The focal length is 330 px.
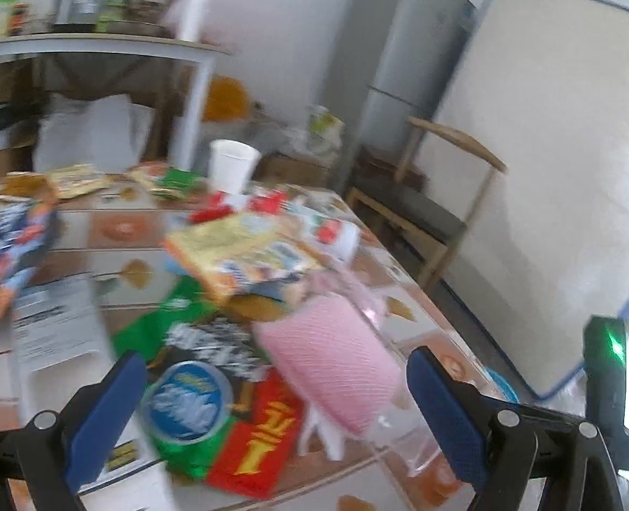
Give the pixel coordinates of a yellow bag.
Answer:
(233, 248)

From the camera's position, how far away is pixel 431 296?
148.3 cm

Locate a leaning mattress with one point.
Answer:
(569, 162)

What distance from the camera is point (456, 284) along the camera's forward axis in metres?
1.57

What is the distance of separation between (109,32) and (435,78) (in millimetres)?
1829

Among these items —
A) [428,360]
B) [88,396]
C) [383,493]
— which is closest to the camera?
[88,396]

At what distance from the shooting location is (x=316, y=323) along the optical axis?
0.639 ft

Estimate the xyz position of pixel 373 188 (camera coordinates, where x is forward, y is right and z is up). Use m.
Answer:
(1.158, 0.214, 0.243)

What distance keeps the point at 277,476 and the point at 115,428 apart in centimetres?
14.2

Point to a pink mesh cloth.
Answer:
(329, 365)

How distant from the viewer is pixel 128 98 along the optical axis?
1.17m

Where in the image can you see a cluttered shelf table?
(62, 46)

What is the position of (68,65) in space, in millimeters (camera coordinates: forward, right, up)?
(1192, -1311, 1076)

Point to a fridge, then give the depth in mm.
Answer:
(398, 56), 1604 mm

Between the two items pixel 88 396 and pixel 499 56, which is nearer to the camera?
pixel 88 396

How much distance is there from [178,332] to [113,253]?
6.60 inches

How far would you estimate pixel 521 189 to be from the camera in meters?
1.28

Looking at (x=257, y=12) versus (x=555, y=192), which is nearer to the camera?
(x=555, y=192)

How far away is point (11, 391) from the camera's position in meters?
0.14

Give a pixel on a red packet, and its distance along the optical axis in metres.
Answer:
(260, 445), 0.174 metres

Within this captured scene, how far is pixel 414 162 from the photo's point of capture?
6.264 ft

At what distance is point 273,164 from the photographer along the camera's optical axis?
1552 mm

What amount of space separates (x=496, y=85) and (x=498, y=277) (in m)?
1.01
